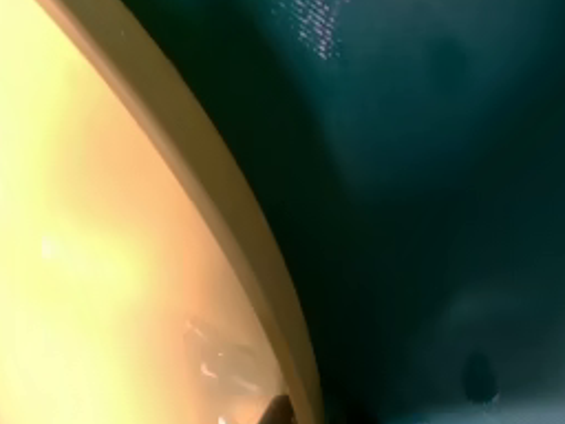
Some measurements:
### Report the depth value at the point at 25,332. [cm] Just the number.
10.8

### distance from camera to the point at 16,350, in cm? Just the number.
11.0

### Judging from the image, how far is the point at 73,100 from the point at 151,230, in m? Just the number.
0.018

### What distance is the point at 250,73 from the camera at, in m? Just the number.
0.079

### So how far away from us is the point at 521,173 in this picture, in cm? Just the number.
7.5

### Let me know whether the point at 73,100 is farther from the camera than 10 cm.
Nope.

